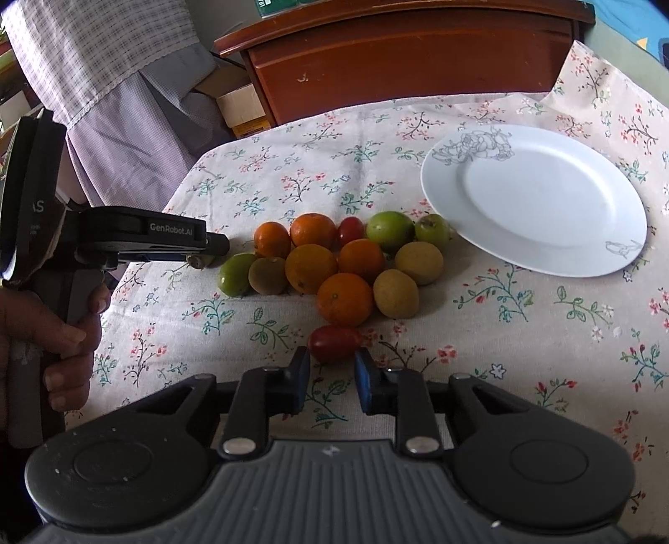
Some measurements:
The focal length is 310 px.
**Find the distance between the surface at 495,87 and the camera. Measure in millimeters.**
306 millimeters

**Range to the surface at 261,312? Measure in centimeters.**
21.3 centimeters

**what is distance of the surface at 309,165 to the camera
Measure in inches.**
12.9 inches

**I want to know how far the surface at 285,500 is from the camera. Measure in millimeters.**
42 millimeters

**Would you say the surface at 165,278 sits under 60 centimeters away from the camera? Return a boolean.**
true

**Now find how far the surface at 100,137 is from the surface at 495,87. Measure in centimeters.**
68.4 centimeters

